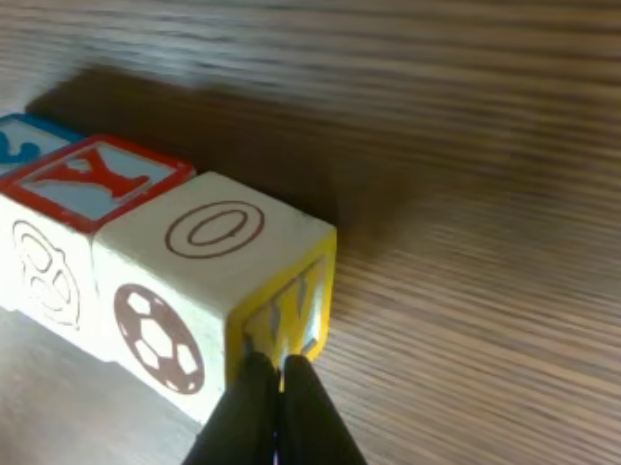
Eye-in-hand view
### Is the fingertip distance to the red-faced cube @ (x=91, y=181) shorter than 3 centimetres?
no

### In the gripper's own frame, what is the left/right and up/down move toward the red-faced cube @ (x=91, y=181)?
3.6 centimetres left and 2.1 centimetres up

